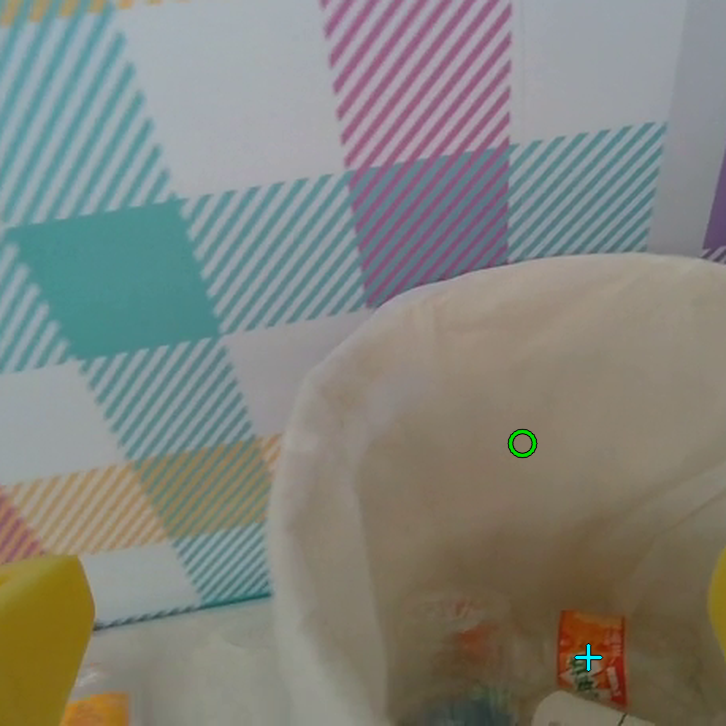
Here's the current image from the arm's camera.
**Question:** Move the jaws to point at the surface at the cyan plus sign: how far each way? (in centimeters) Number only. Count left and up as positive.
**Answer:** (-12.5, -27.7)

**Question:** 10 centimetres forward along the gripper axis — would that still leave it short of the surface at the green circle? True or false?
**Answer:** True

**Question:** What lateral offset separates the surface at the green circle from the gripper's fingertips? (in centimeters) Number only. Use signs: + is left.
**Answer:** -7.8

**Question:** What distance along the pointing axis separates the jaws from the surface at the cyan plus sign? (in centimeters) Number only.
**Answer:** 19.8

